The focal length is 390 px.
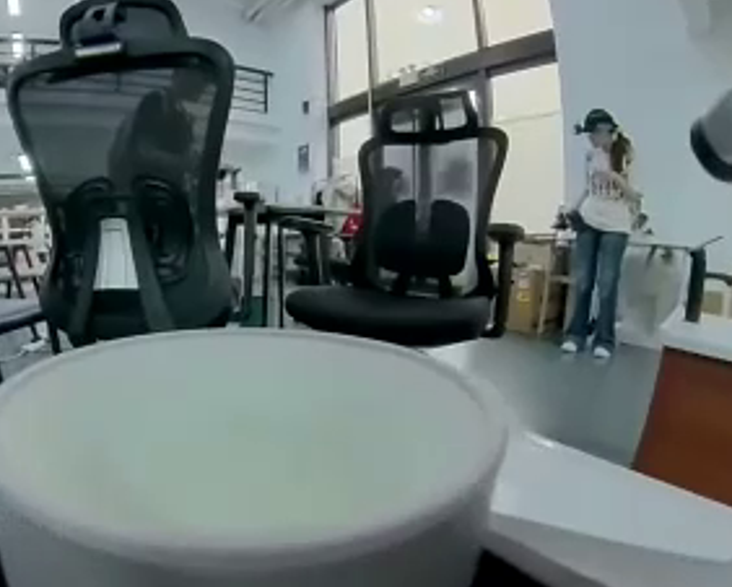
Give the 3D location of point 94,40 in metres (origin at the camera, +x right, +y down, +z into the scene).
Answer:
(-0.489, -0.523, 0.577)

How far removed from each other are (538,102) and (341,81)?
2.81 m

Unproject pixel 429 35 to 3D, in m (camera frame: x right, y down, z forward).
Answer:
(0.903, -3.035, 4.431)

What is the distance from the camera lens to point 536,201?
3.95 meters

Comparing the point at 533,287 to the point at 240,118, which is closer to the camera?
the point at 533,287

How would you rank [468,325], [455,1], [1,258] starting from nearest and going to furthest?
[468,325]
[1,258]
[455,1]

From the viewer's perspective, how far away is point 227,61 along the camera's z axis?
2.324 feet

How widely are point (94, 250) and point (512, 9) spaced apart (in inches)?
185.53

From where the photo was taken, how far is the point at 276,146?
5.90m

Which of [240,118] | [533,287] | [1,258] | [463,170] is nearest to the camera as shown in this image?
[463,170]

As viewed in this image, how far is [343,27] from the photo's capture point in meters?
5.26

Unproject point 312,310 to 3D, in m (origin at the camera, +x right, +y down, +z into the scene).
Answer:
(-0.132, 0.043, 1.000)

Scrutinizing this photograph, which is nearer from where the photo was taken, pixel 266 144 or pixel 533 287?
pixel 533 287

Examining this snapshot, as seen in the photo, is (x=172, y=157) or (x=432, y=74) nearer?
(x=172, y=157)

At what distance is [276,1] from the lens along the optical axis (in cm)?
505.3

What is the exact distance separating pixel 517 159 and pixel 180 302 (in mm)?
4040

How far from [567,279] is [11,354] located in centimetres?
389.2

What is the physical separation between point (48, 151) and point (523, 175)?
416.1 centimetres

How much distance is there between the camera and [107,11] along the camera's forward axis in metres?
0.58

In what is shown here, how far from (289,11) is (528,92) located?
3.88 meters

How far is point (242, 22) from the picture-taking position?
539.8 cm

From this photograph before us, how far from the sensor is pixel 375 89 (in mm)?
4995

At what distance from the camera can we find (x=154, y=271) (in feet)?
2.50
